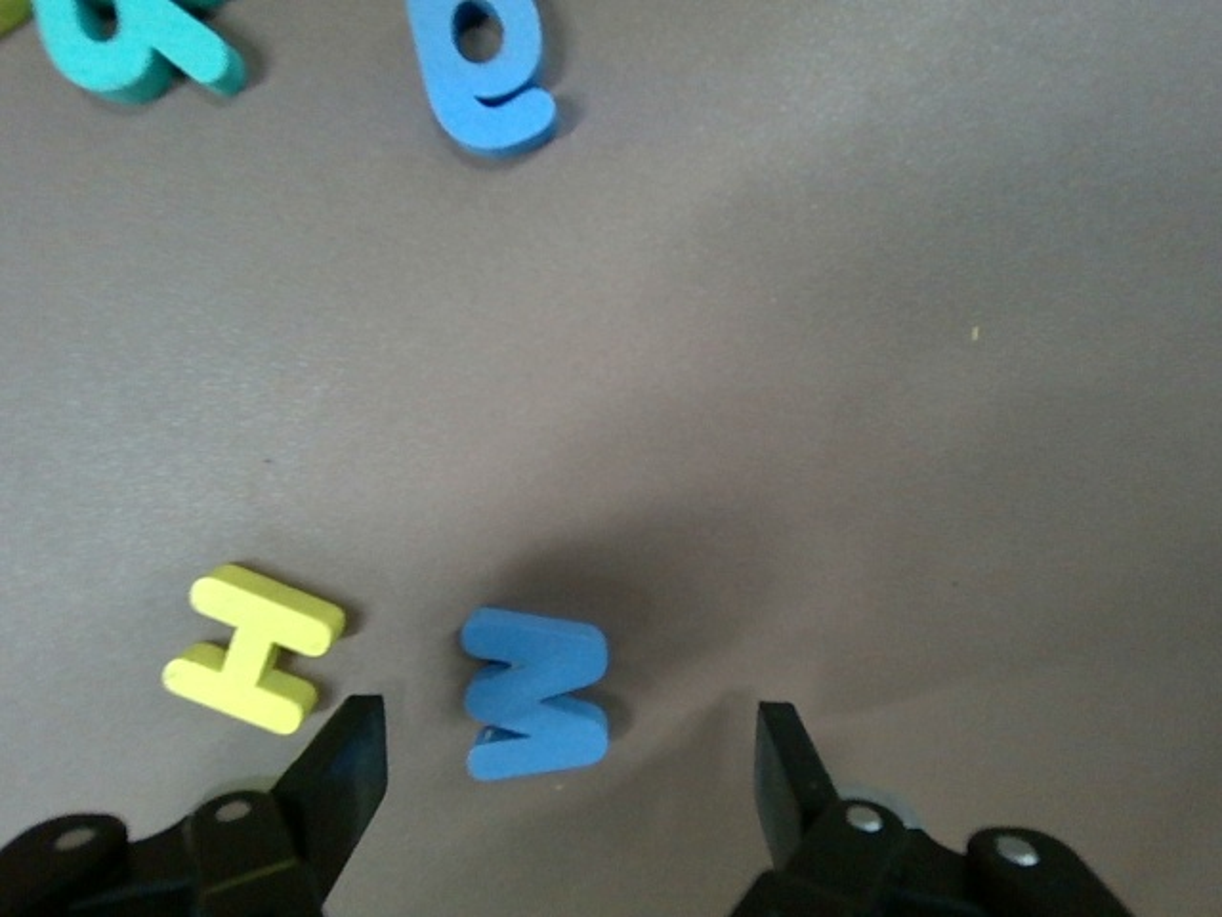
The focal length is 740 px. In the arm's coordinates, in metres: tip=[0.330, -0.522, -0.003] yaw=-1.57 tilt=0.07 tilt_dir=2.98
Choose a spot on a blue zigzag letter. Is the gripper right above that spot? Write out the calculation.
Blue zigzag letter: at (541, 730)
Where the gripper would land: (570, 746)
Error right in the image ≈ -0.007 m
Error up in the image ≈ 0.004 m
Image right, in the arm's axes = (cos(yaw), sin(yaw)) = (cos(-1.57), sin(-1.57)) = (0.001, -1.000)
Image up, in the arm's axes = (-sin(yaw), cos(yaw)) = (1.000, 0.001)
Move = error right · image right + error up · image up = -0.007 · (0.001, -1.000) + 0.004 · (1.000, 0.001) = (0.004, 0.007) m
New position = tip + move = (0.330, -0.522) + (0.004, 0.007) = (0.334, -0.515) m
Length of the move = √(0.004² + 0.007²) = 0.008 m
Lined up (within 0.02 m)? 0.008 < 0.02, so yes
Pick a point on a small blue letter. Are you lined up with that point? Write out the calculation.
Small blue letter: at (489, 106)
Where the gripper would land: (570, 746)
Error right in the image ≈ -0.012 m
Error up in the image ≈ 0.134 m
Image right, in the arm's axes = (cos(yaw), sin(yaw)) = (cos(-1.57), sin(-1.57)) = (0.001, -1.000)
Image up, in the arm's axes = (-sin(yaw), cos(yaw)) = (1.000, 0.001)
Move = error right · image right + error up · image up = -0.012 · (0.001, -1.000) + 0.134 · (1.000, 0.001) = (0.134, 0.012) m
New position = tip + move = (0.330, -0.522) + (0.134, 0.012) = (0.464, -0.510) m
Length of the move = √(0.134² + 0.012²) = 0.135 m
Lined up (within 0.02 m)? 0.135 ≥ 0.02, so no
